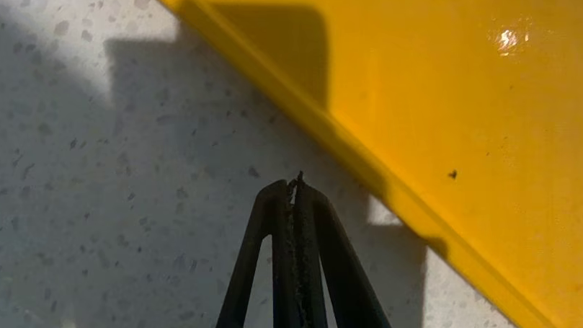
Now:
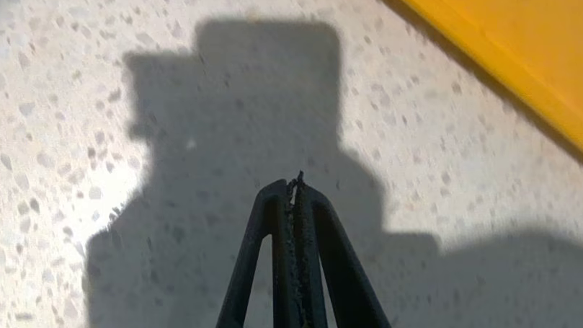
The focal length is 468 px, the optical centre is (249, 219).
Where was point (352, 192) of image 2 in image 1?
out of view
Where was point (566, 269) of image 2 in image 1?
out of view
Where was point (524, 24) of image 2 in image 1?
out of view
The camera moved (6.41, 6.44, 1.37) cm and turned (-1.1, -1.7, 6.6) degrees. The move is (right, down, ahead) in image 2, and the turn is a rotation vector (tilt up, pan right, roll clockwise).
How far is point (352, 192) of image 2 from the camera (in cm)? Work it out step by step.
In image 1: out of view, so can't triangulate
Depth ≈ 15.2 cm
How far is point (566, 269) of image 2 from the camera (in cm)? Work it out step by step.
In image 1: out of view, so can't triangulate
Depth ≈ 16.7 cm
